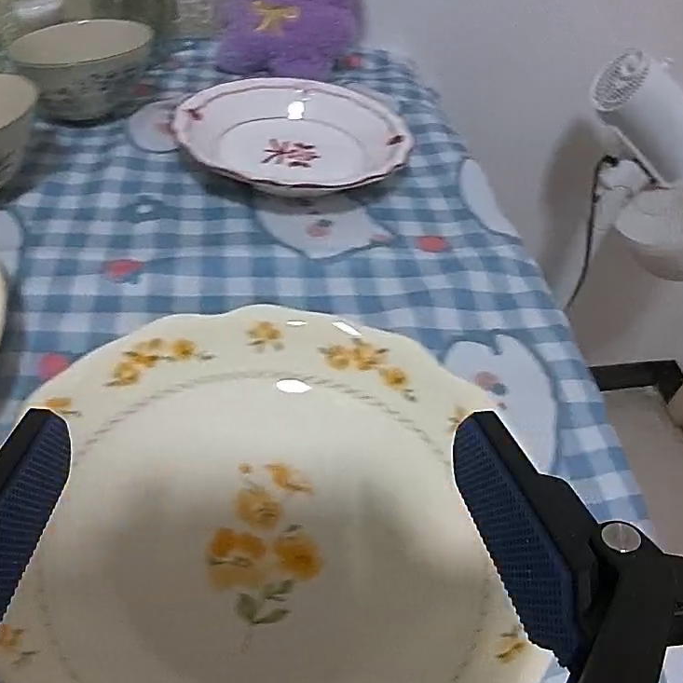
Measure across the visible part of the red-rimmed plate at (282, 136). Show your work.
Real size ≈ 17.2 cm
Opposite edges: (173, 122), (409, 152)
Size in the image = √((409 - 173)² + (152 - 122)²) = 238 px
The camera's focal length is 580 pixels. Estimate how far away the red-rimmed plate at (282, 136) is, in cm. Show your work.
Distance from the camera = focal length × real size / size in the image = 580 × 17.2 / 238 = 41.9 cm
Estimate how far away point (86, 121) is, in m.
0.477
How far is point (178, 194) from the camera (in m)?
0.394
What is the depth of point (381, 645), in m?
0.171
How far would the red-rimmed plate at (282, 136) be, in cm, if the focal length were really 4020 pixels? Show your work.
Distance from the camera = focal length × real size / size in the image = 4020 × 17.2 / 238 = 290.5 cm
